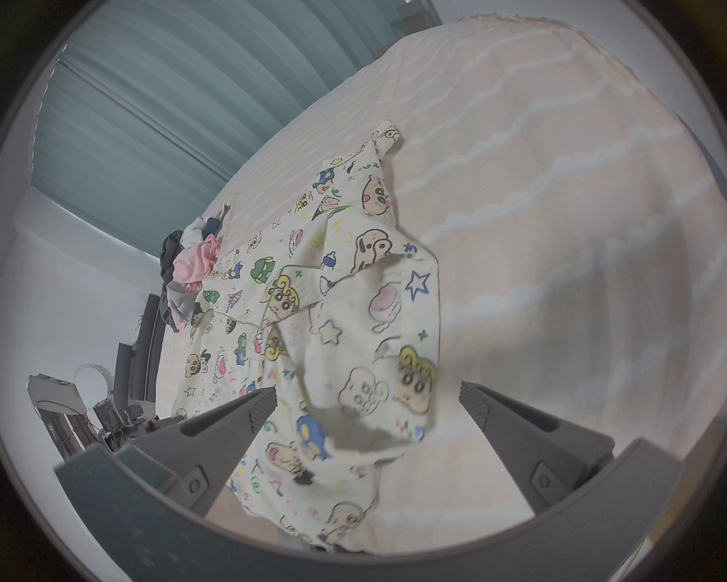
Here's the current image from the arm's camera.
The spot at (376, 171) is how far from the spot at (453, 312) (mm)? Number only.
173
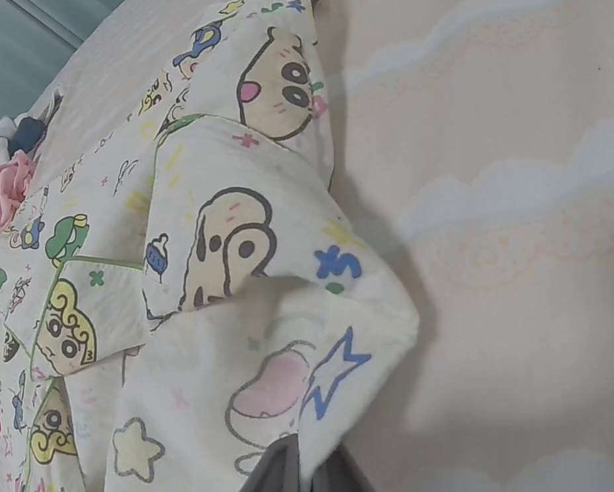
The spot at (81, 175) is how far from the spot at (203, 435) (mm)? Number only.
245
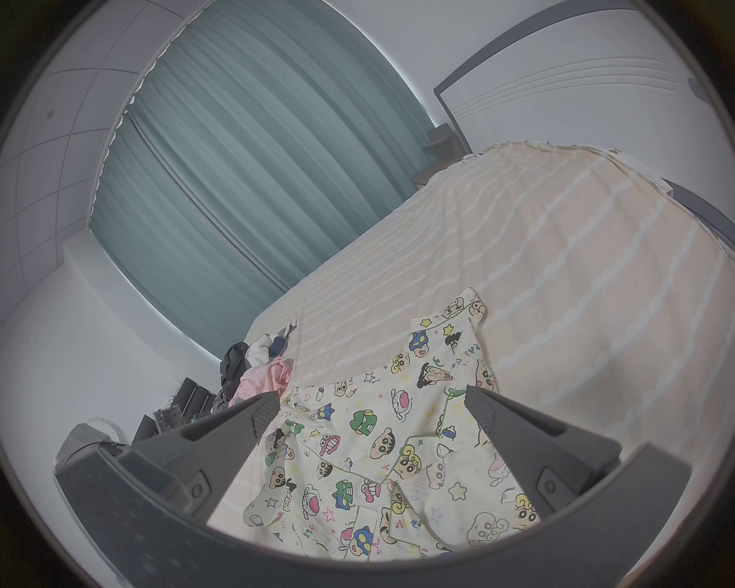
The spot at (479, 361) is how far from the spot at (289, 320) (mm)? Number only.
902
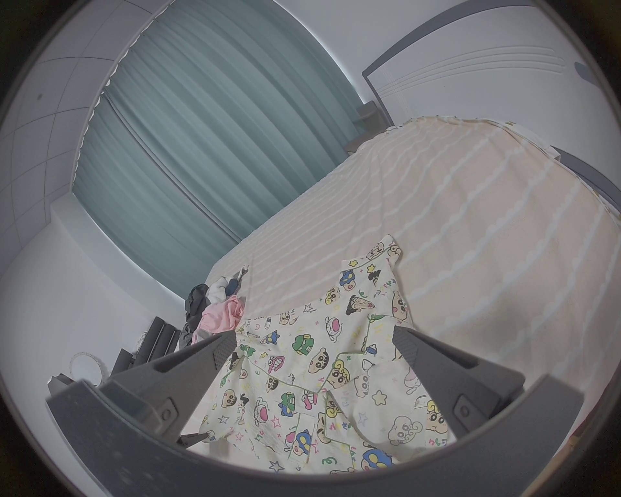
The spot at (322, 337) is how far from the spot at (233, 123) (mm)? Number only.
1561
